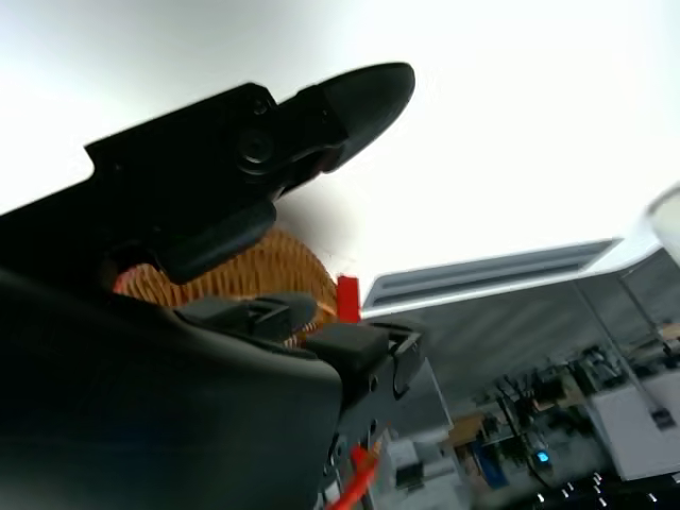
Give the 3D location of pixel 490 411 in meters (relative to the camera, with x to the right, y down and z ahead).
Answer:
(1.312, 1.371, 3.711)

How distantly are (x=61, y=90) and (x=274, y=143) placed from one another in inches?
7.16

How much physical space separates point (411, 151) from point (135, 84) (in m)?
0.18

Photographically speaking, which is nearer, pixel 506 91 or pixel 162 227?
pixel 162 227

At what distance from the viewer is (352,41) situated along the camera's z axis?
0.724 ft

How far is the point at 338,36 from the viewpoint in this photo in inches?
8.52

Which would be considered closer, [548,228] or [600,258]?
[548,228]

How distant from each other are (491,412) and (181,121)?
4.13 metres

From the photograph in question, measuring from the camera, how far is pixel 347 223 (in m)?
0.37

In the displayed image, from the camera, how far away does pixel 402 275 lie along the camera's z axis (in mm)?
491

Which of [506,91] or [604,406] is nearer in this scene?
[506,91]

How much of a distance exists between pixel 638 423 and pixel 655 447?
72 mm

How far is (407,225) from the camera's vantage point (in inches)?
15.64

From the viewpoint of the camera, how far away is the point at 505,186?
38.4 cm

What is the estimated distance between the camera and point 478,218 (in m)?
0.42

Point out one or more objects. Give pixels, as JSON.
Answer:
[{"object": "wicker", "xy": [255, 272]}]

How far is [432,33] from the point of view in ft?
0.75

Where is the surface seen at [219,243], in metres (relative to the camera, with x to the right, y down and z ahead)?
(-0.022, -0.003, 0.075)
